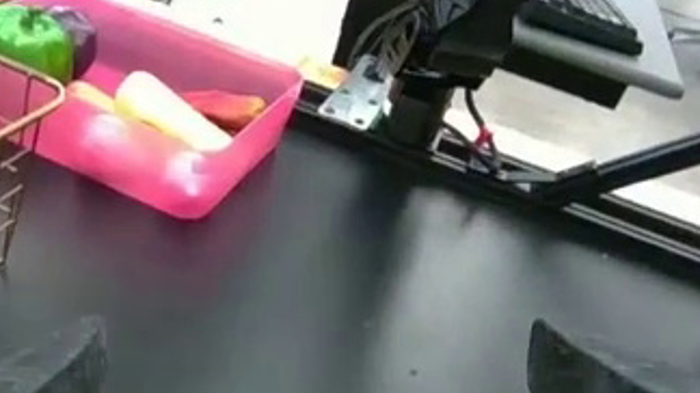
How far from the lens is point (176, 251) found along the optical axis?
1.555 ft

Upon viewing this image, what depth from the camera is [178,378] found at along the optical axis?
382 mm

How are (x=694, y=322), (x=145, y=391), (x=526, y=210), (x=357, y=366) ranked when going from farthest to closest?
(x=526, y=210)
(x=694, y=322)
(x=357, y=366)
(x=145, y=391)

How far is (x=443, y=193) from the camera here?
2.122 ft

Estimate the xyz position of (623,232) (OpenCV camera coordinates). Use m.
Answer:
(0.241, 0.033, 0.658)

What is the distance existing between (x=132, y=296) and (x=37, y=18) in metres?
0.261

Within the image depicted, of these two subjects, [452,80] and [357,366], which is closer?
[357,366]

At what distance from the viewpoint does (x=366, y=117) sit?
0.687 metres

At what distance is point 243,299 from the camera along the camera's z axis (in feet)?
1.488

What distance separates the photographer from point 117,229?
475mm

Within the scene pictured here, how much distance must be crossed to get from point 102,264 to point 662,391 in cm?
41.0

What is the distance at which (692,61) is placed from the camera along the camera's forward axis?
14.710ft

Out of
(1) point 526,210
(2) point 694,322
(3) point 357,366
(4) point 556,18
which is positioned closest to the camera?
(3) point 357,366

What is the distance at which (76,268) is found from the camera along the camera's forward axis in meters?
0.431

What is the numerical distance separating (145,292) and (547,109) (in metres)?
2.898

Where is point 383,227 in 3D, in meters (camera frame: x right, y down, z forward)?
(0.025, 0.026, 0.571)

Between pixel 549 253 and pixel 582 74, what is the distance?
43.1cm

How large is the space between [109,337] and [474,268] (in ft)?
0.953

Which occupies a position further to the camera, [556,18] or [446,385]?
[556,18]

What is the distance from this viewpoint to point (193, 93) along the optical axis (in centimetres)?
61.0

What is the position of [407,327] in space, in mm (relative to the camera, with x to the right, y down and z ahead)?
(37, 89, 480)

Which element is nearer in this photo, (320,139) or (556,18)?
(320,139)

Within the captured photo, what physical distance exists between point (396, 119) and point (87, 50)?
11.35 inches
